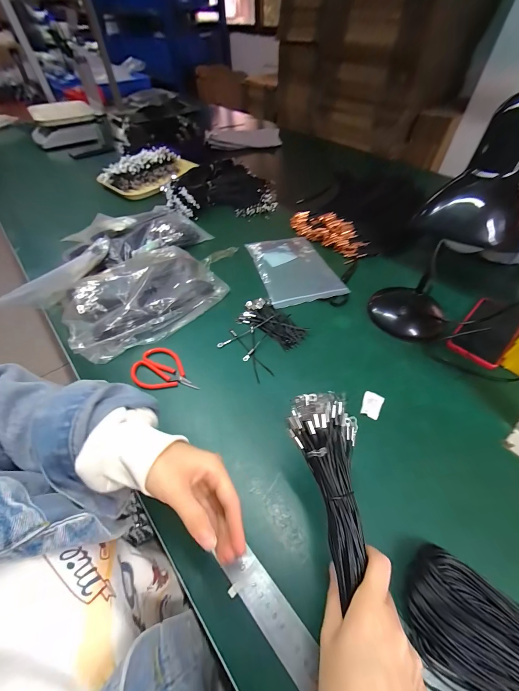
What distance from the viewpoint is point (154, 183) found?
88.4 cm

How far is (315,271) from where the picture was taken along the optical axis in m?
0.59

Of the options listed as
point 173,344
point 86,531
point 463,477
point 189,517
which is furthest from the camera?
point 173,344

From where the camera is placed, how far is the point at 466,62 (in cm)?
152.7

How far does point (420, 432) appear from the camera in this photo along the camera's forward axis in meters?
0.39

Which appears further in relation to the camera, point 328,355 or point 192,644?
point 328,355

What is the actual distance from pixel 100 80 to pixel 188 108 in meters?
0.57

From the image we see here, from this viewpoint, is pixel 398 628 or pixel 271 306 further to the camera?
pixel 271 306

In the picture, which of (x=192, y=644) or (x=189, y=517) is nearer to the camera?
(x=189, y=517)

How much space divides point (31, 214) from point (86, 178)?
40.8 centimetres

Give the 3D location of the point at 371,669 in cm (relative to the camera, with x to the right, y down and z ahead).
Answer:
(7.1, 20.6, 17.3)

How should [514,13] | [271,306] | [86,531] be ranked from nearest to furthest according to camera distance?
[86,531] → [271,306] → [514,13]

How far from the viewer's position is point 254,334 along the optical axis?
48.7 cm

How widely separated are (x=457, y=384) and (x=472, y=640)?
293 millimetres

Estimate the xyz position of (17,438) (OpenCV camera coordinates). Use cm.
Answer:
(-23.4, 9.0, 26.4)

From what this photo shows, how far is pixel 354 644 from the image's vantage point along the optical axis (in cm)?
18.6

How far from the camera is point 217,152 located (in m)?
1.10

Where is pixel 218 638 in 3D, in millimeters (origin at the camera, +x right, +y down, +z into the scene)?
(-39, 279, 259)

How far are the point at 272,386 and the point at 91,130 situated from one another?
4.487 feet

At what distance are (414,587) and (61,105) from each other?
1.80 metres

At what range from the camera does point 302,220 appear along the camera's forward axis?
68.9cm

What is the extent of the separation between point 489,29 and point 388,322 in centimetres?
199.0

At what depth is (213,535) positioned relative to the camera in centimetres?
21.6
